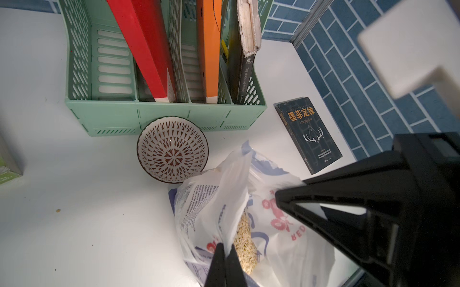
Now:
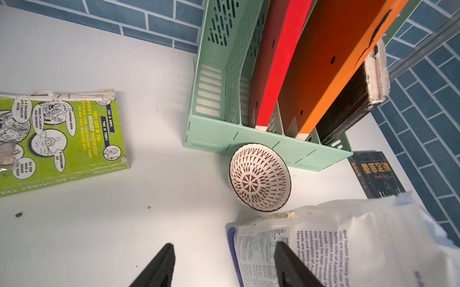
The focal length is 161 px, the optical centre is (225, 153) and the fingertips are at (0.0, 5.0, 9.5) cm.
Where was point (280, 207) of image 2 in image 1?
[197, 174]
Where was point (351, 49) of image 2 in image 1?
[202, 2]
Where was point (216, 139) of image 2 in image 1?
[121, 121]
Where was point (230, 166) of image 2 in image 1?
[138, 148]
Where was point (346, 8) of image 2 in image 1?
out of view
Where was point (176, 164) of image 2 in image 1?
[84, 157]
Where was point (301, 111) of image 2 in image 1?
[203, 74]
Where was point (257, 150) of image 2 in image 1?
[171, 123]
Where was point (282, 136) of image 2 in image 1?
[189, 104]
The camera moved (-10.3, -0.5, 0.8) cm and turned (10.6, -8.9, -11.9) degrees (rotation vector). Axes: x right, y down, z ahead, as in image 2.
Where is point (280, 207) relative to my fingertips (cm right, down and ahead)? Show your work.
Match in image 1: (197, 174)
Lens distortion: small
With the camera's turn undone = (197, 174) rotated by (-10.6, 8.9, 11.9) degrees = (215, 201)
Shift in x = 215 - 280 = -65 px
Pixels from centre = 215 - 225 = -10 px
Depth = (focal length * move right - pixels from centre * move ahead) / shift = (161 * (-10.3) - (-10) * 0.8) / (-65) = (-1658.3 - (-8)) / (-65) = -1650.3 / (-65) = 25.4 cm
Right of the camera: about 8.7 cm
Down from the camera: about 8.0 cm
From the fingertips = (right, down, depth) - fingertips = (8.7, 8.0, 25.4) - (0.0, 5.0, 9.5) = (8.7, 3.0, 15.9) cm
Between the fingers? no
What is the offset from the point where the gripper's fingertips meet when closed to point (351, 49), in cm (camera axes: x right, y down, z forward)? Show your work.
Match in image 1: (202, 2)
Lens distortion: small
With the camera's turn undone = (202, 2) rotated by (-10.6, 8.9, 11.9) degrees = (253, 51)
Shift in x = 253 - 351 = -98 px
Pixels from centre = 253 - 225 = 28 px
Depth = (focal length * move right - pixels from centre * move ahead) / shift = (161 * (-10.3) - 28 * 0.8) / (-98) = (-1658.3 - 22.4) / (-98) = -1680.7 / (-98) = 17.2 cm
Right of the camera: about 13.5 cm
Down from the camera: about -10.5 cm
From the fingertips = (right, down, depth) - fingertips = (13.5, -10.5, 17.2) - (0.0, 5.0, 9.5) = (13.5, -15.5, 7.7) cm
Between the fingers? no
